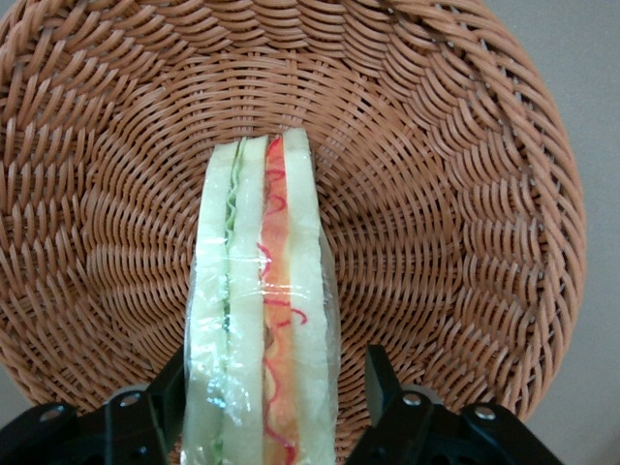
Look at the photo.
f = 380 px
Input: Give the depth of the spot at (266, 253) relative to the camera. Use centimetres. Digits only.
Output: 14.3
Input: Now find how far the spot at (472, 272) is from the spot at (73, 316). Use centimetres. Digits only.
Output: 23.1
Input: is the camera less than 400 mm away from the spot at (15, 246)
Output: yes
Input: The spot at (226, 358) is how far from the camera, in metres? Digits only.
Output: 0.127
